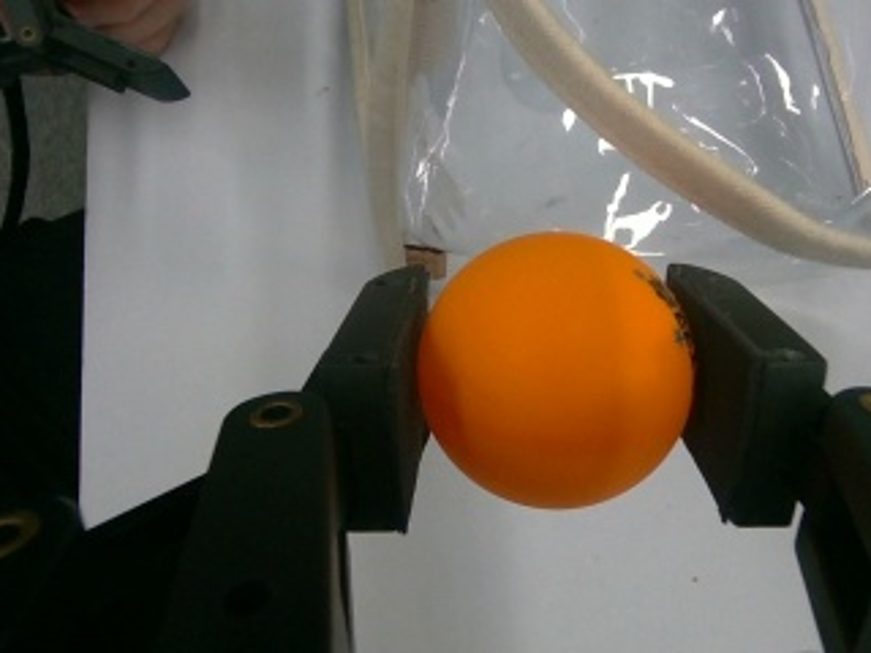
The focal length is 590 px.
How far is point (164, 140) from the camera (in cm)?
31.9
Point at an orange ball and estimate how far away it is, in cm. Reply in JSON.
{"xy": [556, 371], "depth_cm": 8.1}
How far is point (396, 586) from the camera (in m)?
0.28
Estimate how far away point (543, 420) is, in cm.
8.1
